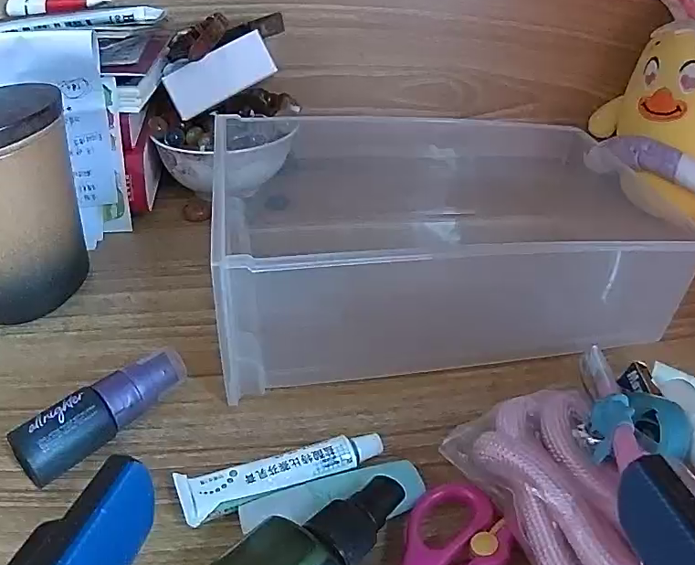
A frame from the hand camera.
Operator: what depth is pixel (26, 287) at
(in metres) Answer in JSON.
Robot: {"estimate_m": 0.265}
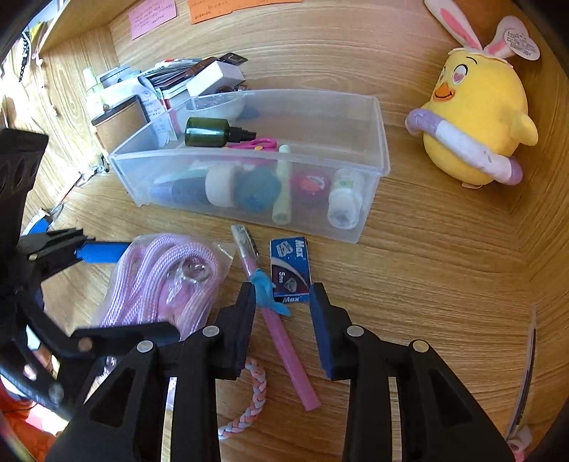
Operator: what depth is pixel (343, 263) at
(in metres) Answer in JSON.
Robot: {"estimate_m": 0.157}
